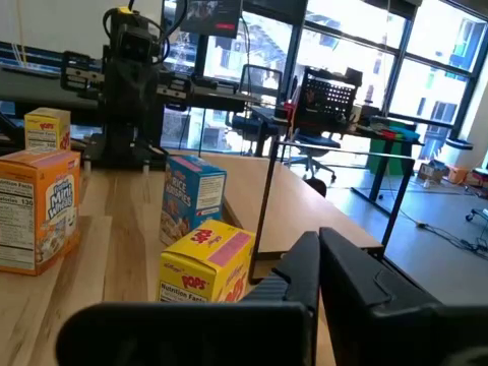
1. pointing at the yellow box near [205, 260]: required horizontal and vertical move
(Unit: cm)
6.6 left and 7.1 down
2. Advance the TCP 17 centimeters along its approach direction: would it remain short of the blue cereal box near [194, 184]? Reply YES or NO.
YES
3. How far must you still advance to be level with the yellow box near [205, 260] (cm)?
9.2
4. Horizontal alignment with the orange box near [36, 173] requires moving which way, left or right?
left
5. Which way should the end effector shift to line up with the blue cereal box near [194, 184], left or right?
left
